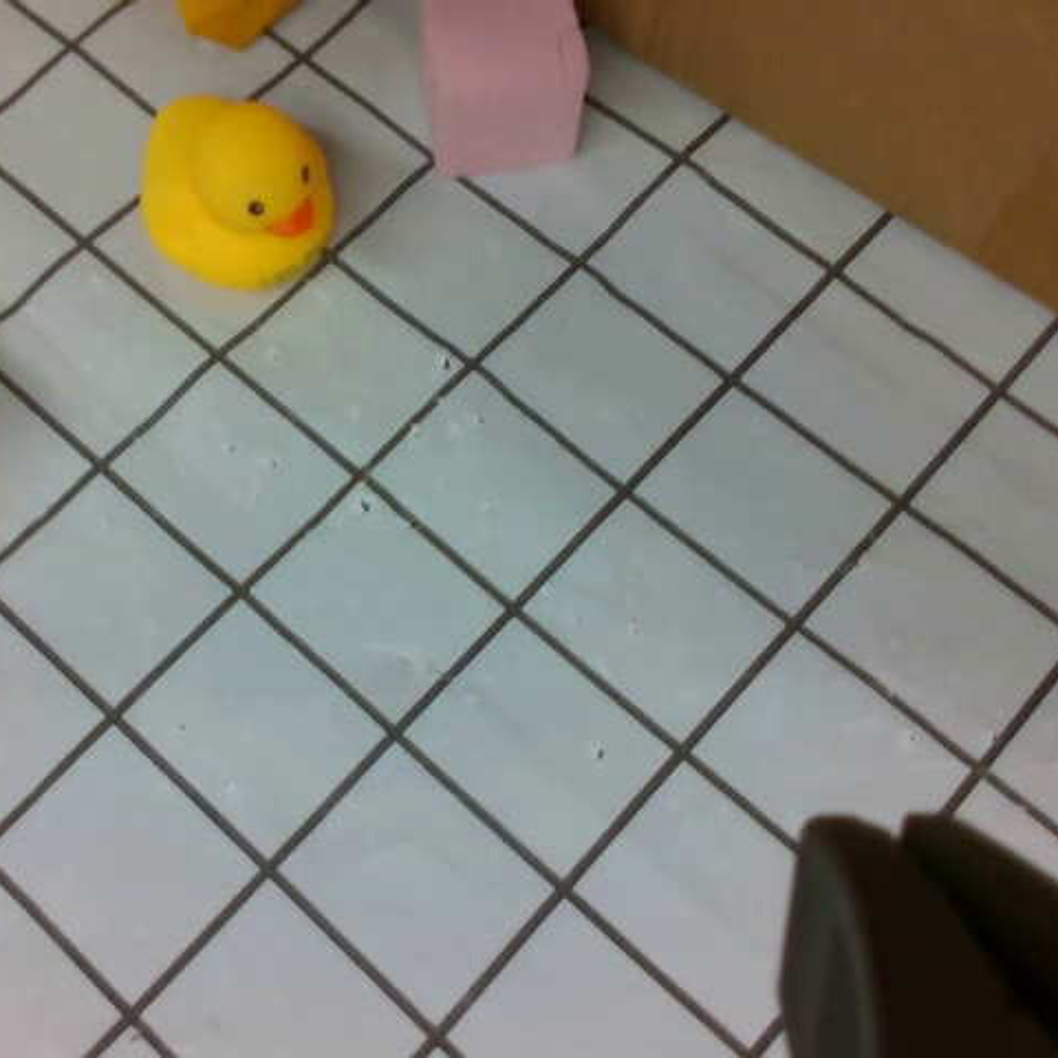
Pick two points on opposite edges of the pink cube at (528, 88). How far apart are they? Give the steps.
Actual span ~ 3.7 cm
Edges: (426, 88), (585, 88)
Span in pixels = 585 - 426 = 159 px
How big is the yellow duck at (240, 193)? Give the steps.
Actual span ~ 4.7 cm
Edges: (143, 182), (334, 205)
Span in pixels = sqrt((334 - 143)**2 + (205 - 182)**2) = 192 px
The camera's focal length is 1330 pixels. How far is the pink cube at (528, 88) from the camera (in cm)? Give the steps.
Depth = focal length * actual span / span in pixels = 1330 * 3.7 / 159 = 30.9 cm
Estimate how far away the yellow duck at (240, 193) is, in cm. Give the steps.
Depth = focal length * actual span / span in pixels = 1330 * 4.7 / 192 = 32.6 cm
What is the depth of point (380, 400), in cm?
32.2
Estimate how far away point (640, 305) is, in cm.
32.9
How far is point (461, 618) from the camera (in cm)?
30.2
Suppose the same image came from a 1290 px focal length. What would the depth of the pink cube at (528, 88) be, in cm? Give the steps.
Depth = focal length * actual span / span in pixels = 1290 * 3.7 / 159 = 30.0 cm
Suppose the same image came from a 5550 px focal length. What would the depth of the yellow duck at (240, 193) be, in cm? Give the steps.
Depth = focal length * actual span / span in pixels = 5550 * 4.7 / 192 = 135.9 cm
